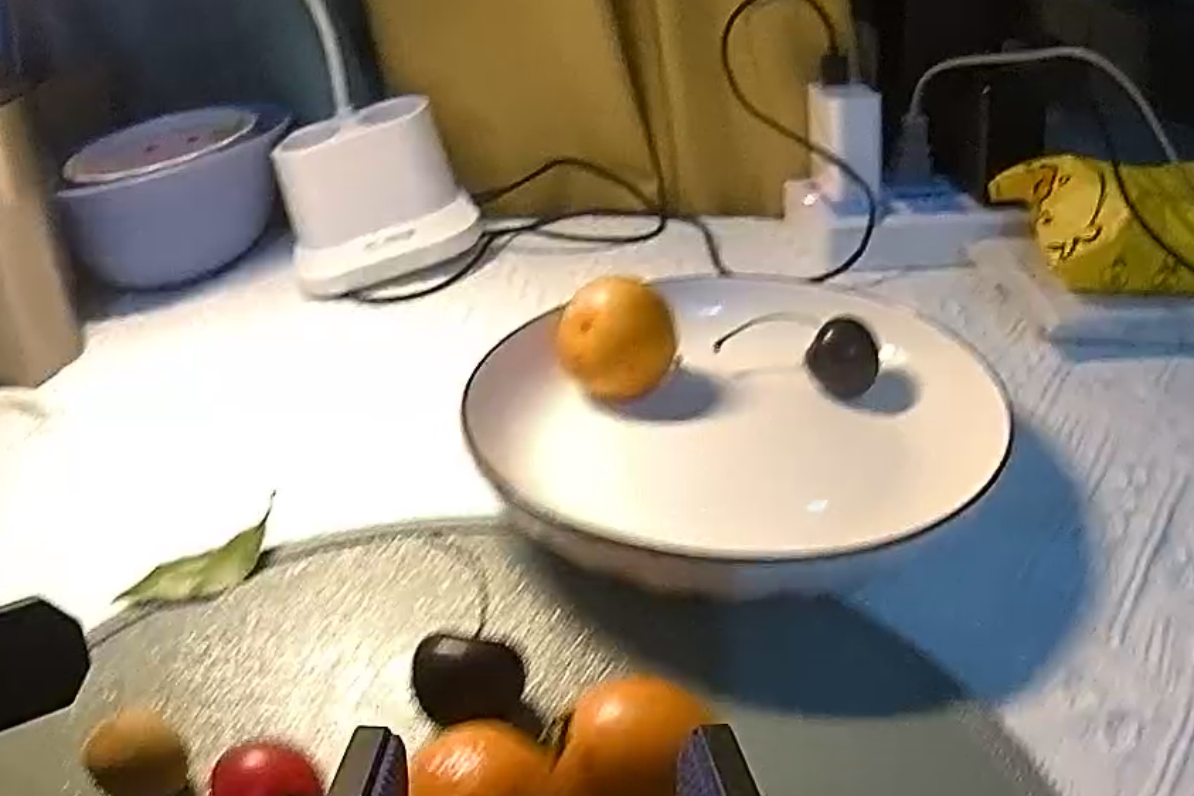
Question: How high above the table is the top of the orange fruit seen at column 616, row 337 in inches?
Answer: approx. 2 inches

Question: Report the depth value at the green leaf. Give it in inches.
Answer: approx. 11 inches

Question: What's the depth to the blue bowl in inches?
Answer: approx. 16 inches

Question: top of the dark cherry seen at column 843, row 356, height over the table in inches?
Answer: approx. 1 inch

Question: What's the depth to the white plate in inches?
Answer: approx. 11 inches

